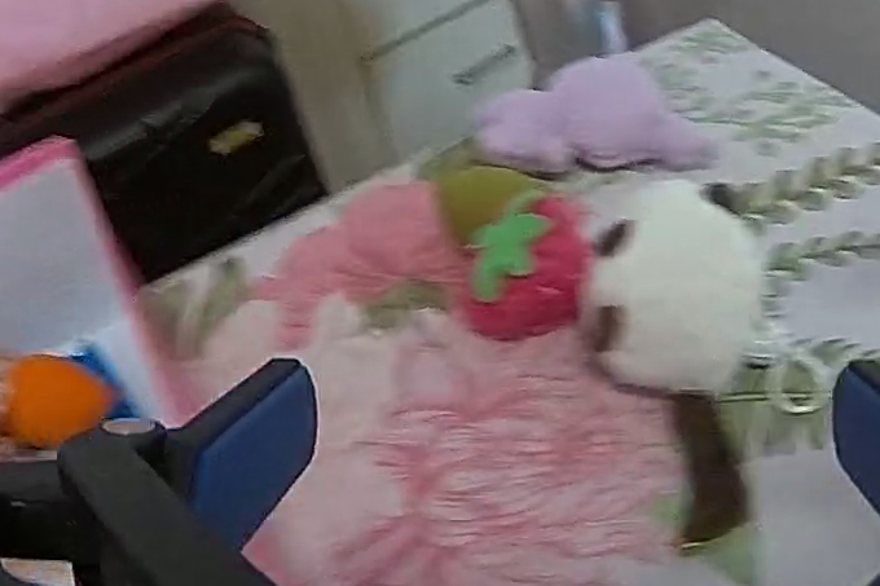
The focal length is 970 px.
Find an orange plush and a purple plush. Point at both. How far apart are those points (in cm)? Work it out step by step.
Orange plush: at (48, 397), depth ≈ 34.5 cm
Purple plush: at (593, 120), depth ≈ 49.4 cm
Gap across the image ≈ 25.3 cm
Depth gap = 49.4 − 34.5 = 14.9 cm
Distance = √(gap across the image² + depth gap²) = √(25.3² + 14.9²) = 29.4 cm
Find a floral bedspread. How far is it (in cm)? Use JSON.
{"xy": [475, 489], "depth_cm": 36.2}
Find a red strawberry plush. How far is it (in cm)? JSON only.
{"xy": [527, 271], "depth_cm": 40.6}
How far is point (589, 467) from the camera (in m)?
0.365
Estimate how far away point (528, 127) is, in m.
0.492
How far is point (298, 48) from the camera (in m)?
1.173
